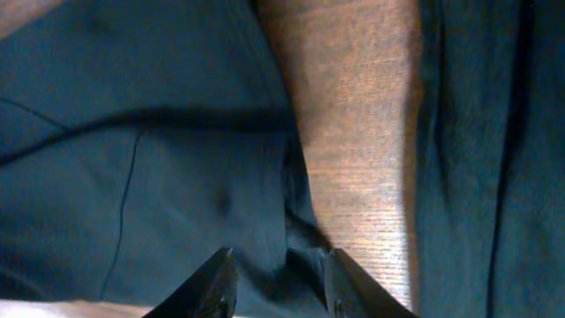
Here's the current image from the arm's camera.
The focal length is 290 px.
forward reach from fingertips to the black cloth seen at (491, 182) (inches): 0.9
the black cloth seen at (491, 182) side relative to gripper (left/right): right
Wrist image vertical direction from the gripper axis for the black cloth seen at (491, 182): up
